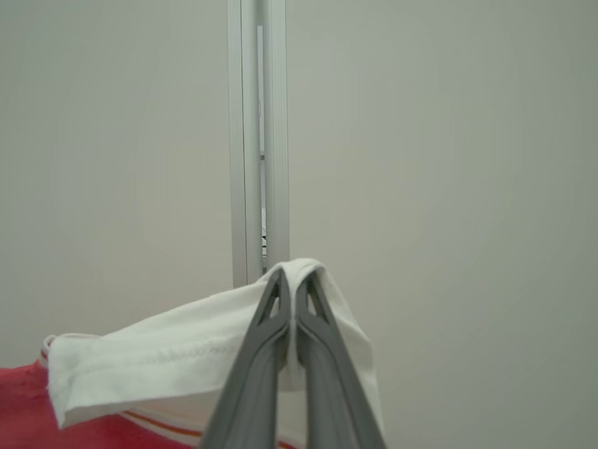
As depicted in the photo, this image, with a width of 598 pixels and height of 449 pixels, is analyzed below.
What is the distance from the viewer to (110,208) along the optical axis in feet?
1.425

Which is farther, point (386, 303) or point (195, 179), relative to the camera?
point (195, 179)

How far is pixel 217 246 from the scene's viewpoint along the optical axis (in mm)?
392

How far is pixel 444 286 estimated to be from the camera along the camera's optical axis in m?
0.335

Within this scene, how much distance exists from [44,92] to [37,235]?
224 mm

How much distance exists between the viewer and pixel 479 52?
0.349 metres

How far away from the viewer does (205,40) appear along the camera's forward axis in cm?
42.3

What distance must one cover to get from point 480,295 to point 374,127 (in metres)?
0.221

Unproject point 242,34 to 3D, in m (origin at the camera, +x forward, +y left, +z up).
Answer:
(0.439, 0.079, 0.261)

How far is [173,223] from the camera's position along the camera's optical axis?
410mm

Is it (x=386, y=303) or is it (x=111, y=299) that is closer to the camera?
(x=386, y=303)

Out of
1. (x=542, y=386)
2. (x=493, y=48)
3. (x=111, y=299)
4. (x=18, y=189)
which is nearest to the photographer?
(x=542, y=386)

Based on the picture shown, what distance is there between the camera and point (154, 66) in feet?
1.422

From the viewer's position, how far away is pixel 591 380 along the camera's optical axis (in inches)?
11.37

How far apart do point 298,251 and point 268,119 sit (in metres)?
0.169

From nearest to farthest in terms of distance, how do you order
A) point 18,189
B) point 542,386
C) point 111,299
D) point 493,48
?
1. point 542,386
2. point 493,48
3. point 111,299
4. point 18,189

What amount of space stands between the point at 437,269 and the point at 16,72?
69.0 centimetres

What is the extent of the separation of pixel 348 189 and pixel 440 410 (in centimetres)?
26.8

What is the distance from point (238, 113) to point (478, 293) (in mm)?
353

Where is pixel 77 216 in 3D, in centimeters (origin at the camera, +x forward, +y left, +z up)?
(44.7, 33.1, 1.2)

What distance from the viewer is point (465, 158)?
1.126ft

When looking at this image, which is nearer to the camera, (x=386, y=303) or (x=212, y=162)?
(x=386, y=303)

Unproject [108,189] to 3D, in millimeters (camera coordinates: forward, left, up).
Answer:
(438, 276, 50)
